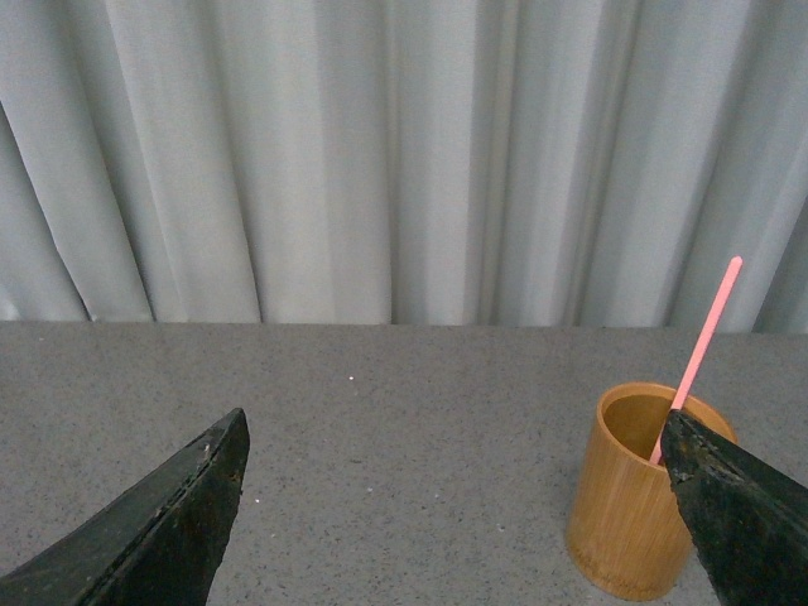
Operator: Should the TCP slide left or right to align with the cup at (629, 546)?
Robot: right
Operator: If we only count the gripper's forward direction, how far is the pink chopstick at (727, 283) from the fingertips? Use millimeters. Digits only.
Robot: 212
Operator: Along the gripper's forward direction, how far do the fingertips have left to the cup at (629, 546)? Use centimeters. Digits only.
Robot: 12.6
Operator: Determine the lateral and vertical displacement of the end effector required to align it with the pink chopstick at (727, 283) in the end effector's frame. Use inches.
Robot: right 7.9, then down 3.0
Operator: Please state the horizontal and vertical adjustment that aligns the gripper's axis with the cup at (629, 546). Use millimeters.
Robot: right 136, then down 223
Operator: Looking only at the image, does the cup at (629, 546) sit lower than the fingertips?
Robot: yes
